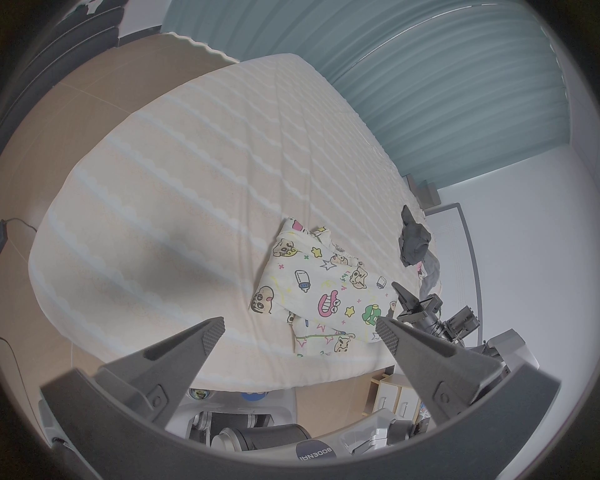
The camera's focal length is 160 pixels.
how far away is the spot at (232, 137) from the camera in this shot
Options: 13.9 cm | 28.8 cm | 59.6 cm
28.8 cm

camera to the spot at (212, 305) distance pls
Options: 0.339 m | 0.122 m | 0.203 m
0.203 m

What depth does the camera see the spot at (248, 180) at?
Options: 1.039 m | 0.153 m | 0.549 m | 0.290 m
0.290 m

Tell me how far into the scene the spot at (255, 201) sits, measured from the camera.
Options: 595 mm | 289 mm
289 mm

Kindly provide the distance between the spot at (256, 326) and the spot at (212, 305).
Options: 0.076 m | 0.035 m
0.076 m

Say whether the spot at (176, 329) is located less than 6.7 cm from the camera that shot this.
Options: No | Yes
No

